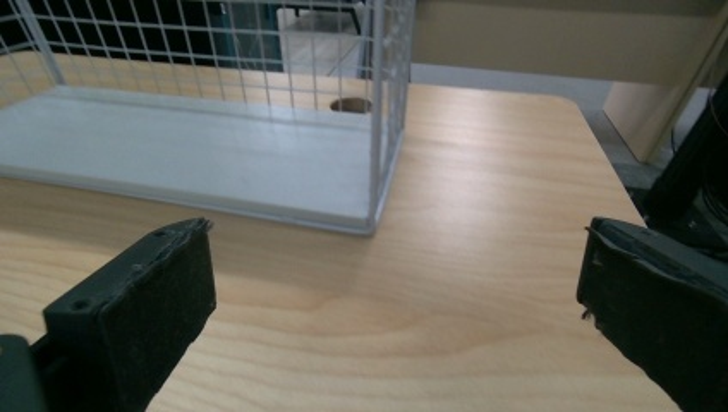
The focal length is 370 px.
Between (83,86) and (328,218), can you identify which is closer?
(328,218)

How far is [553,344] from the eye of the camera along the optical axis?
0.196m

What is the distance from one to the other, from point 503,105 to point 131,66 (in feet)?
1.783

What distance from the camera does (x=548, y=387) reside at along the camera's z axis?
0.179 meters

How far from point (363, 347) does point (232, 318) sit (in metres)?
0.076

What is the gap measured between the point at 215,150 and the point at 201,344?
0.191 m

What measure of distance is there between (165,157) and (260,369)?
223 mm

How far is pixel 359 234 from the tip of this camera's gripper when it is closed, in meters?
0.151

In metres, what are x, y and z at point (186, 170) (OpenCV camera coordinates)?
(-0.145, -0.030, 0.306)

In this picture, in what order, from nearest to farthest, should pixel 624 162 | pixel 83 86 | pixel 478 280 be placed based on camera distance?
1. pixel 478 280
2. pixel 83 86
3. pixel 624 162

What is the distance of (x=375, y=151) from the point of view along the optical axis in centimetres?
23.1

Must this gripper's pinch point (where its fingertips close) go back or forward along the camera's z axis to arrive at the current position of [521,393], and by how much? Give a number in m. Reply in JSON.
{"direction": "forward", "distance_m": 0.064}

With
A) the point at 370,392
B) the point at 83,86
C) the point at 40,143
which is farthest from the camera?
the point at 83,86

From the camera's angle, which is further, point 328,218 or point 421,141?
point 421,141

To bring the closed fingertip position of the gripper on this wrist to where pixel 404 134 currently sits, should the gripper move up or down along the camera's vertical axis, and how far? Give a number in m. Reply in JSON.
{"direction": "up", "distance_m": 0.081}

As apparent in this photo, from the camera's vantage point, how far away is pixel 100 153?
33.1 centimetres

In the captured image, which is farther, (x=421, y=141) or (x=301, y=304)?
(x=421, y=141)

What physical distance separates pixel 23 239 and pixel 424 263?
0.921 ft

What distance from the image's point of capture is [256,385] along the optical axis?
0.591 feet

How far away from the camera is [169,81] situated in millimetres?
511

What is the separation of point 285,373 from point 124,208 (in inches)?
7.71

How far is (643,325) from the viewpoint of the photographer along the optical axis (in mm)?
71

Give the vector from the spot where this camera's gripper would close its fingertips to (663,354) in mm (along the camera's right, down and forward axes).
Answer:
(47, 19, -44)

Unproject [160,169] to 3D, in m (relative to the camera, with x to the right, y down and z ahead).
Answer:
(-0.169, -0.032, 0.310)

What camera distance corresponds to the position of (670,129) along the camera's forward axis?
1667mm

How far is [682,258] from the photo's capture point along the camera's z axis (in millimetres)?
69

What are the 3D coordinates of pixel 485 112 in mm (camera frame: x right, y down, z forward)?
(138, -107, 419)
